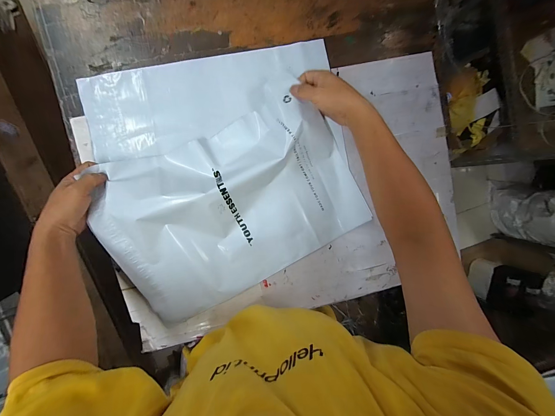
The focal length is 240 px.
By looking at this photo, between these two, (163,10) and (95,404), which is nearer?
(95,404)

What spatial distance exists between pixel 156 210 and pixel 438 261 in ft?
1.384

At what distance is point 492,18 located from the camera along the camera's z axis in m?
1.020

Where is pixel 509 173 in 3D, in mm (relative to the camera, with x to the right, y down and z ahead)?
(1319, -197, 1368)

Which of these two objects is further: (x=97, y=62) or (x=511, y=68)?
(x=511, y=68)

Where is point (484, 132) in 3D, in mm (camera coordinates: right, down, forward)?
(1069, -393, 1244)

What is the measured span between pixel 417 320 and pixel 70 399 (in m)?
0.399

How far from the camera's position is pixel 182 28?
1.490 feet

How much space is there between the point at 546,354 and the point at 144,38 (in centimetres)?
166.8

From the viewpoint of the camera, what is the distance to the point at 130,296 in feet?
1.562

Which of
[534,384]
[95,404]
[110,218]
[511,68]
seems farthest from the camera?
[511,68]

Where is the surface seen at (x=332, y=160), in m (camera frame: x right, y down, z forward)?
(0.107, -0.094, 0.472)

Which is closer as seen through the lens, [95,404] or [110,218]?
[95,404]

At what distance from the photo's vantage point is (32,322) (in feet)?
1.021

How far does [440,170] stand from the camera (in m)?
0.513

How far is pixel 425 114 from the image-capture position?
0.493 metres

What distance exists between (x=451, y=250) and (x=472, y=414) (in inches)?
6.82

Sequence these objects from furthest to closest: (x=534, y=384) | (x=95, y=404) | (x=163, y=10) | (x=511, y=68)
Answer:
(x=511, y=68)
(x=163, y=10)
(x=95, y=404)
(x=534, y=384)

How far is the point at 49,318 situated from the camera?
1.058 ft

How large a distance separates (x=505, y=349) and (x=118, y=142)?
59.7 cm

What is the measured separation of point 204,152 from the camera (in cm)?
44.9

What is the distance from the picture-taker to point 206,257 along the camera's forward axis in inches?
18.54

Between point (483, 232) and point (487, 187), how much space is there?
293 mm
